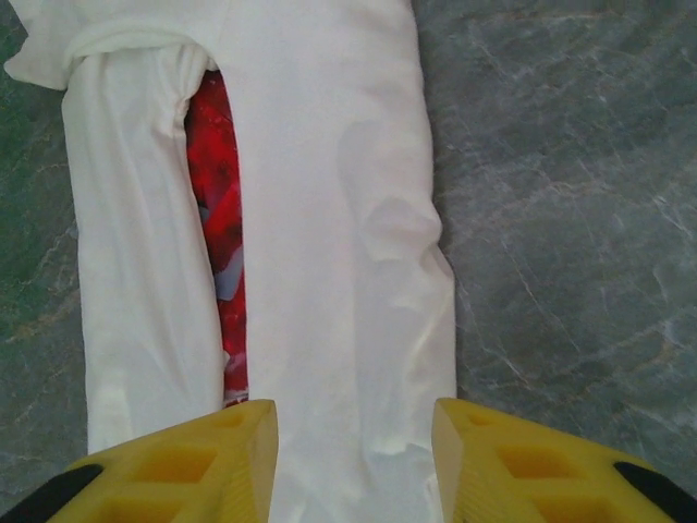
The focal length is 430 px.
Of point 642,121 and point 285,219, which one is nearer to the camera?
point 642,121

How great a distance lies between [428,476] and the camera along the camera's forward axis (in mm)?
173

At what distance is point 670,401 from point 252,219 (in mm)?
176

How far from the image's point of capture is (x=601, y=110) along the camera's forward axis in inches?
6.11

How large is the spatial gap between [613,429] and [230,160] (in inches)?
7.85

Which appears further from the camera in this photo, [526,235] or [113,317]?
[113,317]

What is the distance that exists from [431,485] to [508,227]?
0.109m

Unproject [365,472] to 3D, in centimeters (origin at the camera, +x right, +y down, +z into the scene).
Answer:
(0.5, 9.3, 18.4)

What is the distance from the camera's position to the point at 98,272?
24.1cm

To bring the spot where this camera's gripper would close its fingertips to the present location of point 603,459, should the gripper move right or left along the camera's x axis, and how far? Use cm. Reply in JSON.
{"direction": "right", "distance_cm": 3.8}

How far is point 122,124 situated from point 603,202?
0.246 metres

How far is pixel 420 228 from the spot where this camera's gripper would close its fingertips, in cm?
9.6

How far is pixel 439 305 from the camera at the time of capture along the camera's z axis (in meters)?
0.169

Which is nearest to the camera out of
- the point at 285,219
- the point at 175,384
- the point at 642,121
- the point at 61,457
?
the point at 642,121

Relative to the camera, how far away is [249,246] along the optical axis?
0.196m

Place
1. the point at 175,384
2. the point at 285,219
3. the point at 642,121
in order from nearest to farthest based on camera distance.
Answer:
the point at 642,121 → the point at 285,219 → the point at 175,384

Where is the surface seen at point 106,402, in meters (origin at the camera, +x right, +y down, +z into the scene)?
(-0.138, 0.081, 0.236)

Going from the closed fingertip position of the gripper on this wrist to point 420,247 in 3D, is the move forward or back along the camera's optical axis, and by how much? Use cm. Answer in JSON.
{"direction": "forward", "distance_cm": 7.8}

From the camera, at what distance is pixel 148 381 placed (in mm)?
226

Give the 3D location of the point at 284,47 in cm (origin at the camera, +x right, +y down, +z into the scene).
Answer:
(-2.9, -8.9, 17.8)

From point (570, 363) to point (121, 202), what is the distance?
23.8 centimetres

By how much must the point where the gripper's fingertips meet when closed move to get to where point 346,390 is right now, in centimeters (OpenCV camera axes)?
(-0.3, 2.3, 9.4)

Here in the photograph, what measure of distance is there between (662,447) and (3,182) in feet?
1.317

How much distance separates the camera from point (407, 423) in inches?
6.74

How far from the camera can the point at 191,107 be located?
8.69 inches

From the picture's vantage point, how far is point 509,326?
166 millimetres
